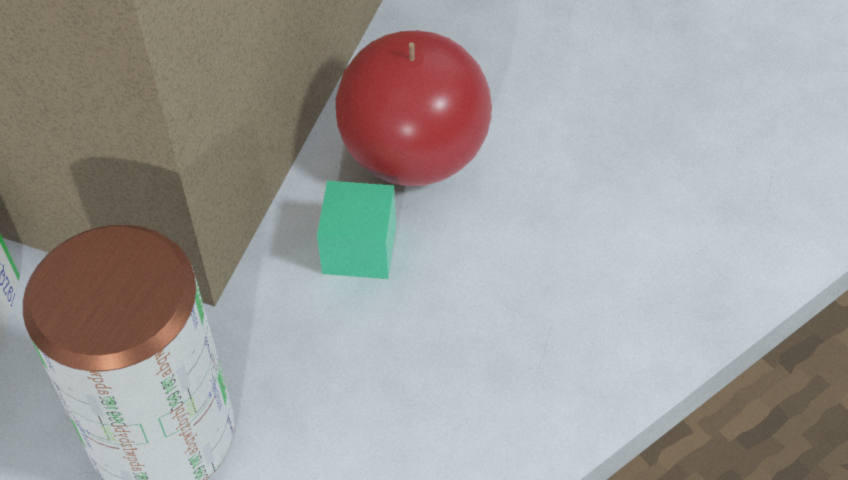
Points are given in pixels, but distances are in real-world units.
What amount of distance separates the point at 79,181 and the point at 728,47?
1.181ft

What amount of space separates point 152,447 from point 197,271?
10.5cm

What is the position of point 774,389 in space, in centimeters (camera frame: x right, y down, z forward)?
(37.4, 16.0, 144.1)

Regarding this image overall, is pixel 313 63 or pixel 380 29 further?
pixel 380 29

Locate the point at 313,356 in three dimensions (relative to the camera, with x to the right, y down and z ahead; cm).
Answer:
(-5.2, 5.5, 63.4)

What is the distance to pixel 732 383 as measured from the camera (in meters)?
1.446

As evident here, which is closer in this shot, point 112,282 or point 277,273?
point 112,282

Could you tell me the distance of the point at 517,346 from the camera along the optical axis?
63.6cm

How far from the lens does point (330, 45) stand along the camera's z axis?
703mm

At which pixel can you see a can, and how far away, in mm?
(131, 354), 497 mm

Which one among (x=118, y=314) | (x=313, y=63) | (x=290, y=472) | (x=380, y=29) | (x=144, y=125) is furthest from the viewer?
(x=380, y=29)

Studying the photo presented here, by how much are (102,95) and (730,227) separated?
1.037 feet

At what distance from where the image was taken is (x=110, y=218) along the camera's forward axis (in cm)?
61.9

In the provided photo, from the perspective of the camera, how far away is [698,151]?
0.701 meters

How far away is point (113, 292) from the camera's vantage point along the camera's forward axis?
511mm

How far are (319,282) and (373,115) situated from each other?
3.39 inches

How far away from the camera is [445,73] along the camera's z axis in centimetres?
64.3

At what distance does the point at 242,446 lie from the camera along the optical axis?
608 millimetres
